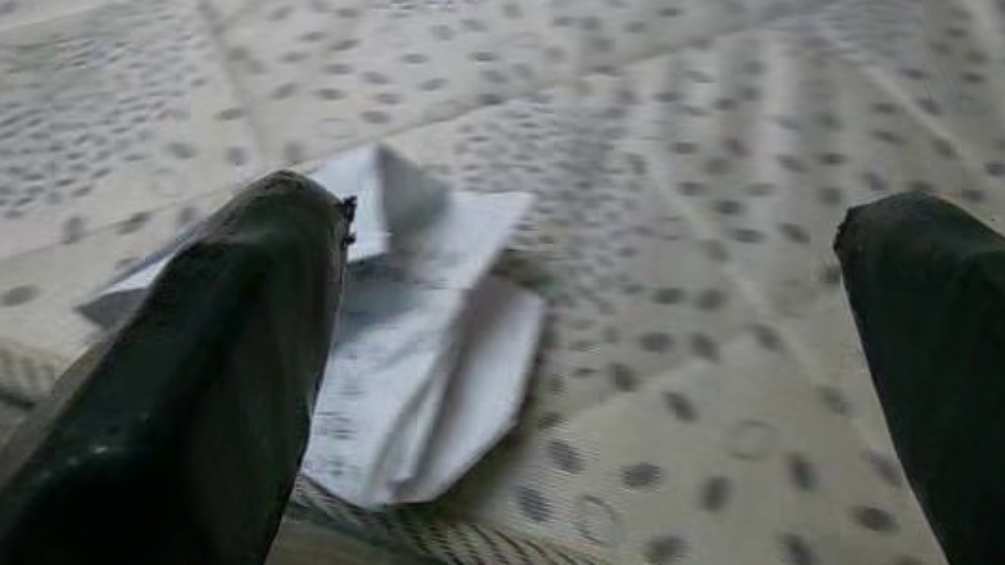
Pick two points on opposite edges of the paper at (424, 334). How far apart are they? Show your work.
True size ≈ 7.6 cm
Endpoints: (421, 499), (428, 174)
Apparent size = √((428 − 421)² + (499 − 174)²) = 325 px
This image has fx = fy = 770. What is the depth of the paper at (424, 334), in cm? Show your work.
Distance from the camera = focal length × true size / apparent size = 770 × 7.6 / 325 = 18.0 cm
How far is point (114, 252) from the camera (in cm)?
20.5
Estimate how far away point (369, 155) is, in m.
0.169
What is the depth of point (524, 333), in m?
0.184
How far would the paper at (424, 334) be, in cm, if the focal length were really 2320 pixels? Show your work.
Distance from the camera = focal length × true size / apparent size = 2320 × 7.6 / 325 = 54.3 cm
